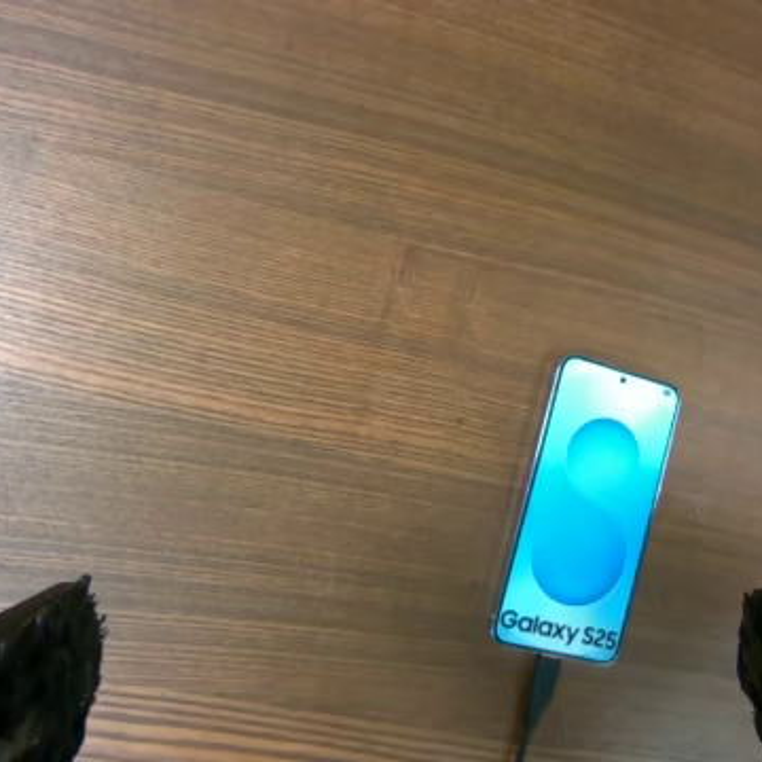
the phone at (608,430) depth from viewpoint - 34.7 centimetres
max dimension of the phone at (608,430) - 14.6 centimetres
